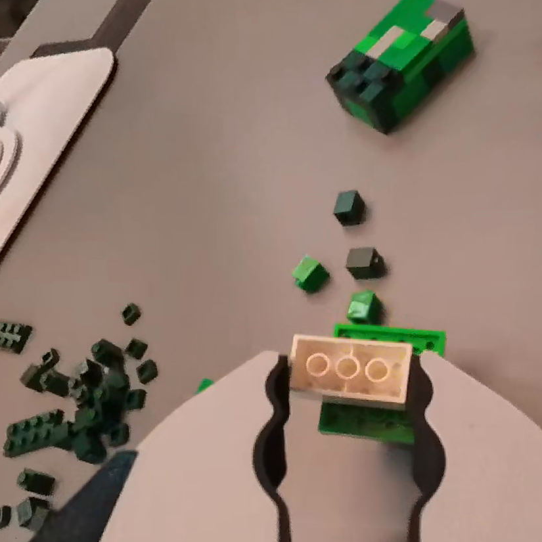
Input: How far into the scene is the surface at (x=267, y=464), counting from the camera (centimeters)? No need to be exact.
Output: 9 centimeters
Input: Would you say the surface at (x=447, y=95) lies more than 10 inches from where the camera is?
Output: no
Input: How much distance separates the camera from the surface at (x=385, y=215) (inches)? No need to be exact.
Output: 8 inches
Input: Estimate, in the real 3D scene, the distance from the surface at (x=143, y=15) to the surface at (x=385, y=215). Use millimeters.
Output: 296 millimeters
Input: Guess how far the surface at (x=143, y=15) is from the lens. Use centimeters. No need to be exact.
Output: 43 centimeters
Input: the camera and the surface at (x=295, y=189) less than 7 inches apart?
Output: no
